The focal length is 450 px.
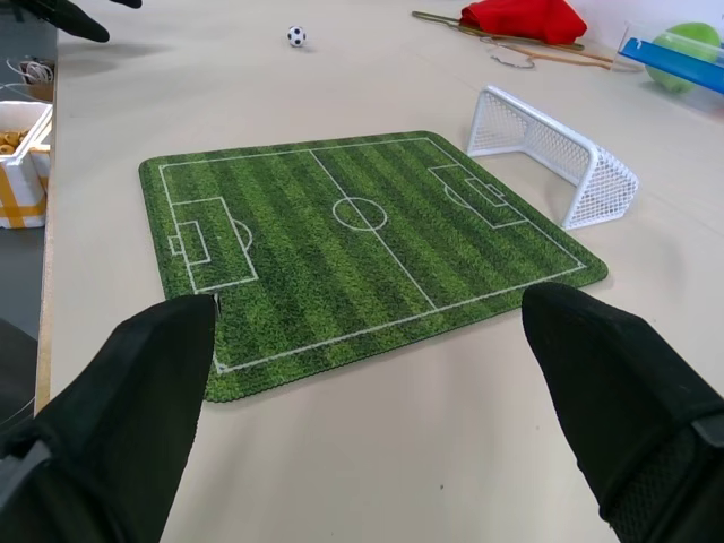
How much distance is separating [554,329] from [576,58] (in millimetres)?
704

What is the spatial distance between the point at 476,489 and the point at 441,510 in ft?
0.048

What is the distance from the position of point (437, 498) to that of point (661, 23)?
81.1 cm

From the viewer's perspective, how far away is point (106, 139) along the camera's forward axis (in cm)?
30.5

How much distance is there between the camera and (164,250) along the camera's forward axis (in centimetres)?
22.3

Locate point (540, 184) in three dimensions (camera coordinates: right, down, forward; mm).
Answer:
(134, -62, 325)

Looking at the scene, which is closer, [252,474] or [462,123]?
[252,474]

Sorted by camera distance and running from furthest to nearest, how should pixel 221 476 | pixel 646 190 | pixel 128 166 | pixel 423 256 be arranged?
pixel 646 190 → pixel 128 166 → pixel 423 256 → pixel 221 476

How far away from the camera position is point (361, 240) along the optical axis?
24.7cm

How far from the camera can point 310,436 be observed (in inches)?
6.16

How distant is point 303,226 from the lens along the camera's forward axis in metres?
0.251

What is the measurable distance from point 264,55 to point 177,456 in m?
0.489

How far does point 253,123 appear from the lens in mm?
350

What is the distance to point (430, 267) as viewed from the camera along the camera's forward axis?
0.771 ft

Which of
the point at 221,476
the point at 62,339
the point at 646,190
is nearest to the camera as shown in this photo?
the point at 221,476

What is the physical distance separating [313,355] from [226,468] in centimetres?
5.5

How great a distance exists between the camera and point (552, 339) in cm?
8.8

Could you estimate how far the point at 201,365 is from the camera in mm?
91

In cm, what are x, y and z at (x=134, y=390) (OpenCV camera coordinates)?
(-3.3, 1.8, 6.5)

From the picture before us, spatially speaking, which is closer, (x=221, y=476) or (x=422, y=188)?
(x=221, y=476)

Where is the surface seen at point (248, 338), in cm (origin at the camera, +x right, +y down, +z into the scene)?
(-4.5, 2.9, 18.6)

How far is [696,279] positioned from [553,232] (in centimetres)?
8.0
